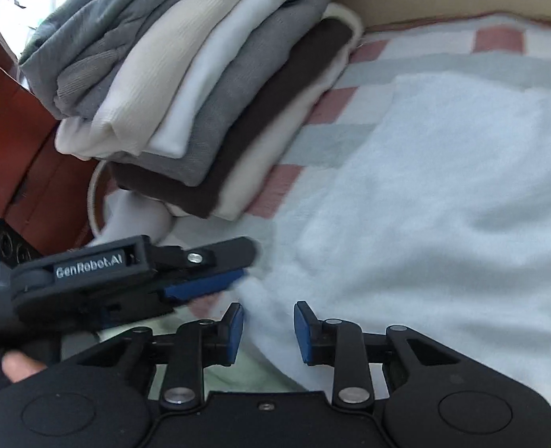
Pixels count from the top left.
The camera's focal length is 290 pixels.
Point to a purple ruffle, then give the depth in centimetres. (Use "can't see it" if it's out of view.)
can't see it
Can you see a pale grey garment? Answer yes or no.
yes
